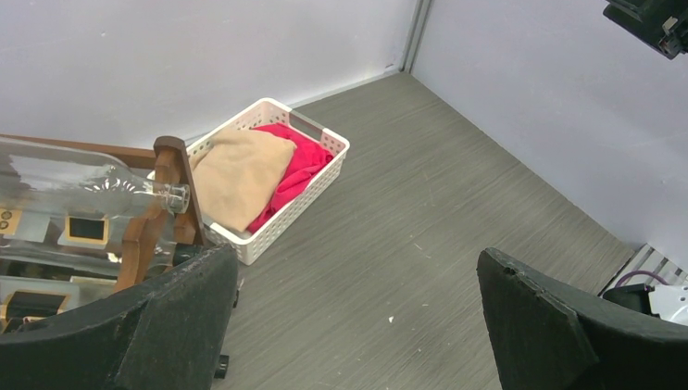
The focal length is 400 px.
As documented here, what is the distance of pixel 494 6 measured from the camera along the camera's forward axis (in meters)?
0.860

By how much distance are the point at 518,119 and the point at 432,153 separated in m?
0.223

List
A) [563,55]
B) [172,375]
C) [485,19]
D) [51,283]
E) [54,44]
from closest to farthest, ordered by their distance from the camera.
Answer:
[172,375]
[51,283]
[54,44]
[563,55]
[485,19]

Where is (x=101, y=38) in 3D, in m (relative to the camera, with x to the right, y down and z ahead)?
(-0.365, -0.235, 0.620)

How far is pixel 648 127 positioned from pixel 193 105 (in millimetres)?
860

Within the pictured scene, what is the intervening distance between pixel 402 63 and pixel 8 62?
845 mm

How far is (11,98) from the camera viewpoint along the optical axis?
60.0cm

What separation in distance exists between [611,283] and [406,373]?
1.488ft

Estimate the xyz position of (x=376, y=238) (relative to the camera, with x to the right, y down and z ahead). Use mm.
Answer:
(59, 79, 723)

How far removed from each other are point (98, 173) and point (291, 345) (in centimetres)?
34.4

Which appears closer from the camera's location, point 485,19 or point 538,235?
point 538,235

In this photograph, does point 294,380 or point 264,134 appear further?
point 264,134

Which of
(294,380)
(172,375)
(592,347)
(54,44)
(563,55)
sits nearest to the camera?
(592,347)

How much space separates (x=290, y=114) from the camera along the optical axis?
79.1 centimetres

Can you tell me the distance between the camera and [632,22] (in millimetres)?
379

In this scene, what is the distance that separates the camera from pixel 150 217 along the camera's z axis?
398mm

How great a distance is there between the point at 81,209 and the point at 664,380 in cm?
46.6

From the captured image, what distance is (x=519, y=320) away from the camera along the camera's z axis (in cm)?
10.4

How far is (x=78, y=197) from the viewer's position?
0.392m

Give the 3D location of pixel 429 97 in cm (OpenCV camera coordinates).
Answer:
(22.2, -25.2, 103.3)

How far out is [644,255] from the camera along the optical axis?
0.774m

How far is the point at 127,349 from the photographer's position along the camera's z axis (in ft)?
0.268

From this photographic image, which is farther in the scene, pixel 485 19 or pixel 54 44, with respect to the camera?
pixel 485 19
